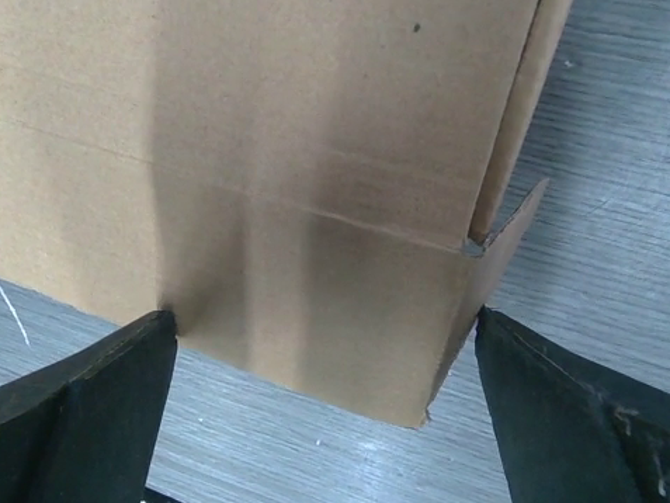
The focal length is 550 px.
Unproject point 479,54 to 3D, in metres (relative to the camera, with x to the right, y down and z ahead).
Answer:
(0.025, -0.033, 0.094)

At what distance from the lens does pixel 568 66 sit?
0.152 meters

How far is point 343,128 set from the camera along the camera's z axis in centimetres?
10.7

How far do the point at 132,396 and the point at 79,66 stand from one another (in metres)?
0.074

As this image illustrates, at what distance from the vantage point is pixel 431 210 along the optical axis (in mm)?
108

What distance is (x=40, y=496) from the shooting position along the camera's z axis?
8.1 centimetres

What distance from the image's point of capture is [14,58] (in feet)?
0.414

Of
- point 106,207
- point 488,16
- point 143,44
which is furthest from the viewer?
point 106,207

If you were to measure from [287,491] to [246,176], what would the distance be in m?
0.179

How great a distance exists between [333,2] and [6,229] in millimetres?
113

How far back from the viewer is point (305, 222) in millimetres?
118

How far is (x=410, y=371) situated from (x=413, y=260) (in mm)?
29

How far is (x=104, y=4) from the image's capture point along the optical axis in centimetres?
11.4

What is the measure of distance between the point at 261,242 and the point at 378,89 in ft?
0.142

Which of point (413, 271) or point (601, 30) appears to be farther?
point (601, 30)

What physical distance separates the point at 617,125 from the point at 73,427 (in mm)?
152

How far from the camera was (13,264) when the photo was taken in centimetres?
15.7

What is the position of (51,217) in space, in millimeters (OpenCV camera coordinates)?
(-75, -9, 144)

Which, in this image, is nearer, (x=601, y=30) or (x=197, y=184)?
(x=197, y=184)

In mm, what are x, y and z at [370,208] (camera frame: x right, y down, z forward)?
(7, -9, 112)

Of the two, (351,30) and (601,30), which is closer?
(351,30)

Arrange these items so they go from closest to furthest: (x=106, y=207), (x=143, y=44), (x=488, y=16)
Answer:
(x=488, y=16)
(x=143, y=44)
(x=106, y=207)

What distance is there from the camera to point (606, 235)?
0.166 meters
